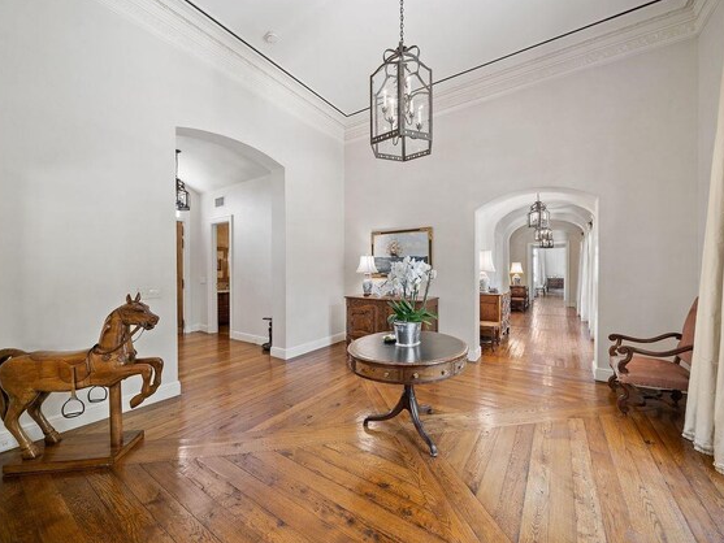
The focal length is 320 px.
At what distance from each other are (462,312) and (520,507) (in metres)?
2.96

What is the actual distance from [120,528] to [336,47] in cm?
446

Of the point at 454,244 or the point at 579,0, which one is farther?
the point at 454,244

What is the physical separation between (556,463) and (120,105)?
4.50m

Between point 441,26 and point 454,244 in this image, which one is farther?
point 454,244

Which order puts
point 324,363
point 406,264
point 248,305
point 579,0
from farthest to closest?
point 248,305, point 324,363, point 579,0, point 406,264

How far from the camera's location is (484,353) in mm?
4825

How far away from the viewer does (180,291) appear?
267 inches

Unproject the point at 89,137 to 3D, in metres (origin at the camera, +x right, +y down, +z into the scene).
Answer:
(-2.27, -1.13, 2.82)

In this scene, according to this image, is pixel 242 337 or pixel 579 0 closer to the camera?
pixel 579 0

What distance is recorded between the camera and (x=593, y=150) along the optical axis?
358 centimetres

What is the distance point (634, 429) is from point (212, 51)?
545 cm

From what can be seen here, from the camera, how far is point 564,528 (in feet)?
5.13

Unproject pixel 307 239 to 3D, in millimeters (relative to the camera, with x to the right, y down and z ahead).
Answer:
(-825, -494, 5043)

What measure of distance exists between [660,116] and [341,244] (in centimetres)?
445

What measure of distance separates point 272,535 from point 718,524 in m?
2.23

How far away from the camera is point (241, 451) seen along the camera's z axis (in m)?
2.34

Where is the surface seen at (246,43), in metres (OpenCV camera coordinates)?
(-1.30, -2.59, 3.73)

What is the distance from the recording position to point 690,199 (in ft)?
10.1

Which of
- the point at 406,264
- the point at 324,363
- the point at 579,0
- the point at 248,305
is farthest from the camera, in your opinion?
the point at 248,305

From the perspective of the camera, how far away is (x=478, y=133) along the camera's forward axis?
435 cm

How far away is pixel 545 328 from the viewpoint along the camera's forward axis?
6.87 m

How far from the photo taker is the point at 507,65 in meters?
3.92
